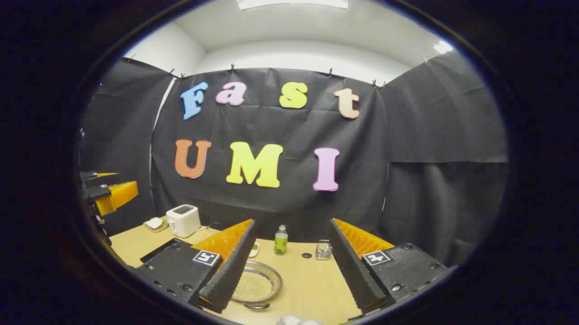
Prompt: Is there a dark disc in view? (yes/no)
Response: Yes.

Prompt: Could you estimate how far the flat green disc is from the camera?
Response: No flat green disc in view.

